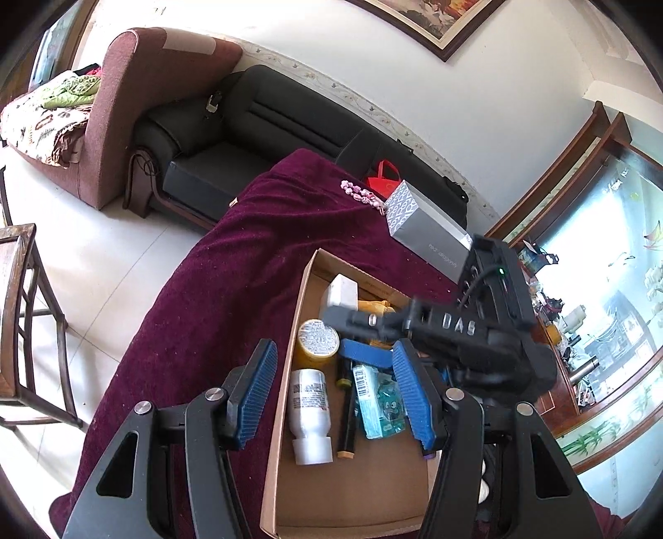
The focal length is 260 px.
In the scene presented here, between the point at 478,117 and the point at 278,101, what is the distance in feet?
4.29

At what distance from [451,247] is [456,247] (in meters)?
0.01

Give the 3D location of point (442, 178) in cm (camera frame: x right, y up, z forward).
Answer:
(76.5, 71.0, 154.8)

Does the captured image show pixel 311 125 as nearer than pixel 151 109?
No

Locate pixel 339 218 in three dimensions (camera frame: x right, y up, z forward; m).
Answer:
(0.012, 0.107, 0.431)

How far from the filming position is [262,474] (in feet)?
0.46

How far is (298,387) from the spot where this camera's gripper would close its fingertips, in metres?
0.07

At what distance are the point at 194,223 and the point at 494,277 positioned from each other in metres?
1.18

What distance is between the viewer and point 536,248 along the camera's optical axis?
1.13 metres

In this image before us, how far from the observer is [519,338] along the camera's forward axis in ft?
0.41

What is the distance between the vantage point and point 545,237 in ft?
4.14

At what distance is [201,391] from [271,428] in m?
0.06

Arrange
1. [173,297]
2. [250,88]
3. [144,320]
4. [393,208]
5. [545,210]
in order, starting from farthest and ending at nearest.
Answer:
[545,210]
[250,88]
[393,208]
[173,297]
[144,320]

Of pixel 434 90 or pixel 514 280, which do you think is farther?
pixel 434 90

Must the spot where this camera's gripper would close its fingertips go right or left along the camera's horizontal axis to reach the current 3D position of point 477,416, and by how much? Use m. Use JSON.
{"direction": "right", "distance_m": 0.044}

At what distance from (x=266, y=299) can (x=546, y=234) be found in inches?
73.42

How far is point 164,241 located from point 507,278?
1.25 meters

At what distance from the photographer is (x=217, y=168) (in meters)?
0.96

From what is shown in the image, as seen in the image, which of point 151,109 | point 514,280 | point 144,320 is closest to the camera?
point 514,280

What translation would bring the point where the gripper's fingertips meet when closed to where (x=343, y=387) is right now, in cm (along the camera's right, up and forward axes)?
(1.1, -6.5, 9.2)

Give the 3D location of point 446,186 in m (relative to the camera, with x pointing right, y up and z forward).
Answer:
(0.768, 0.637, 1.511)

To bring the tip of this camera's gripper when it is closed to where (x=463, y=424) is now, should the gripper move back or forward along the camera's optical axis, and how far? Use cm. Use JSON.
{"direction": "back", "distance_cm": 7.3}

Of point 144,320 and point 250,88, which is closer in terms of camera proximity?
point 144,320

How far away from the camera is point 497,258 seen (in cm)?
16.7

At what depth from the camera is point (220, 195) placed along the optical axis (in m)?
0.92

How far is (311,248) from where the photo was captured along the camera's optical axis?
13.59 inches

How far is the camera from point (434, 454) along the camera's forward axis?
0.725ft
